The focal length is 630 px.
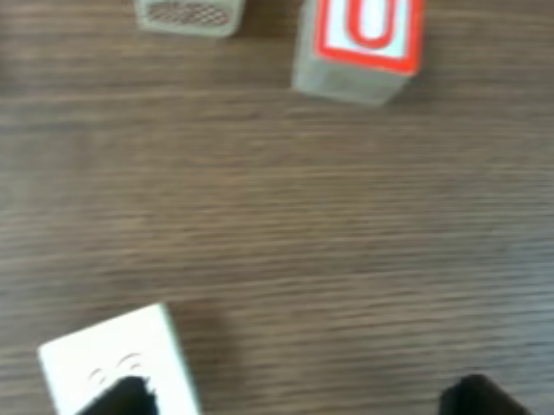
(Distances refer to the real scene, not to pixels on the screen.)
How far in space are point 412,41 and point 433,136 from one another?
4.0cm

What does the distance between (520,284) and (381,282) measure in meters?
0.047

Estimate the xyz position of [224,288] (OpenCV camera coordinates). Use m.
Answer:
(-0.015, 0.024, 0.186)

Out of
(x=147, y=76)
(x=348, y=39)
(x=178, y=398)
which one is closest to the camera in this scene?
(x=178, y=398)

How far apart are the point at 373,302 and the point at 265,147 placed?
2.28 inches

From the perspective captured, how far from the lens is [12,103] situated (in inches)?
7.28

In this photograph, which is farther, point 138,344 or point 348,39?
point 348,39

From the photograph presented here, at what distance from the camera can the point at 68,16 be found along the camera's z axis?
0.627 ft

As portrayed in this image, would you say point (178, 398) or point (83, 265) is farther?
point (83, 265)

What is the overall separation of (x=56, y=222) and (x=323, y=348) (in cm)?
8.5

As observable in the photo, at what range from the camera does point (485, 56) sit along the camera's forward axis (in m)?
0.210

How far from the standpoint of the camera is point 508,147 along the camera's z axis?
206 mm

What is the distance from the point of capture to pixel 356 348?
188 millimetres

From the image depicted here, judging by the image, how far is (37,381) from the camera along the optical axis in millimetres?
174

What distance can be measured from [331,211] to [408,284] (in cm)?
3.3

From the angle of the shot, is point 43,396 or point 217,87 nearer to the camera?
point 43,396

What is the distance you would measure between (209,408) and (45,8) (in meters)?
0.128

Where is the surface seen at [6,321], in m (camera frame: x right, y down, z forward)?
(-0.074, 0.031, 0.175)

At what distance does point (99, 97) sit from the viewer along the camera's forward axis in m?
0.189

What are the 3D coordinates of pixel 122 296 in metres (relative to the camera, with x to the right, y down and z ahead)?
(-0.044, 0.025, 0.181)

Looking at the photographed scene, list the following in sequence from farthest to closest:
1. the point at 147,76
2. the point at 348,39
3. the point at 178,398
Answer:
the point at 147,76
the point at 348,39
the point at 178,398

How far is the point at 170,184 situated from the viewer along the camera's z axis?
0.616ft

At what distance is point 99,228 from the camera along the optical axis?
0.183 m
